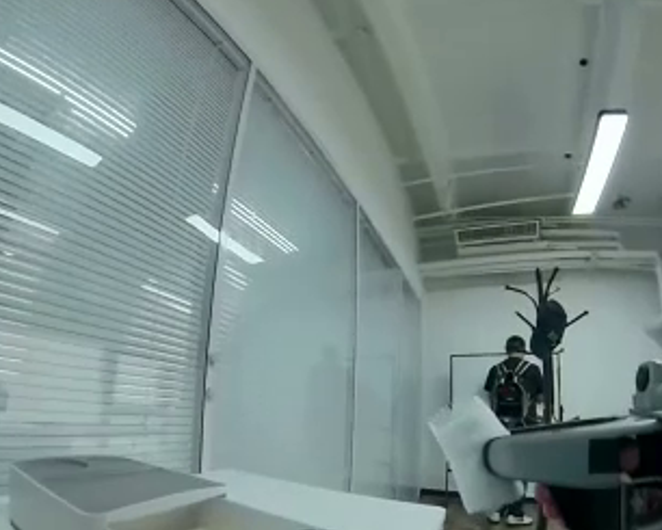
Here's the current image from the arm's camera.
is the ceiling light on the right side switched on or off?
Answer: it's switched on.
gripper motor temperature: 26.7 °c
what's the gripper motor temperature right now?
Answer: 26.7 °c
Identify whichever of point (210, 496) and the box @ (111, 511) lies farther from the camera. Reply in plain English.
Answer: Point (210, 496), it's more distant.
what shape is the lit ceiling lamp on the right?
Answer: it's a long, thin rectangle.
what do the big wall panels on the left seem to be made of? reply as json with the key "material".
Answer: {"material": "glass"}
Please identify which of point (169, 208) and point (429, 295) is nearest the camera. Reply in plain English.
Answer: point (169, 208)
